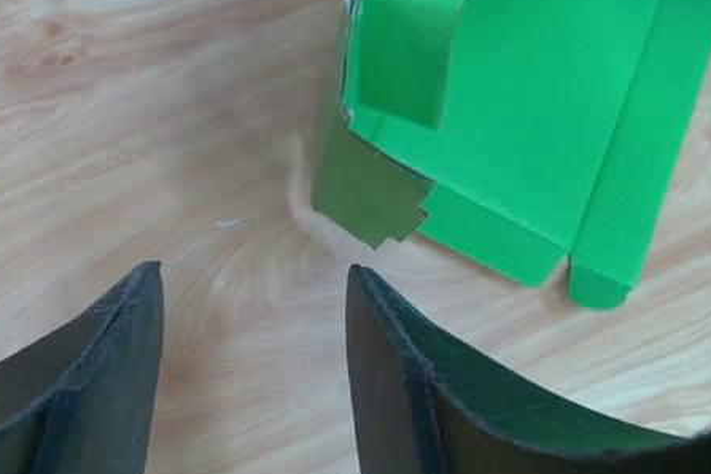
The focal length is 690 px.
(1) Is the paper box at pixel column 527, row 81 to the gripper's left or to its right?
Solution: right
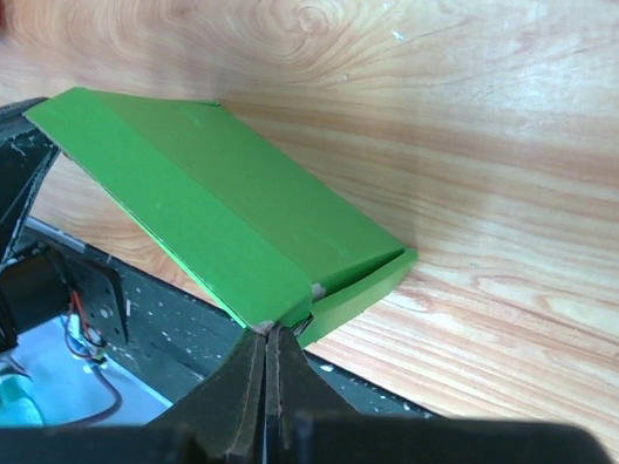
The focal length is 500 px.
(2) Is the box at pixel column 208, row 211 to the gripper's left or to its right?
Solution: left
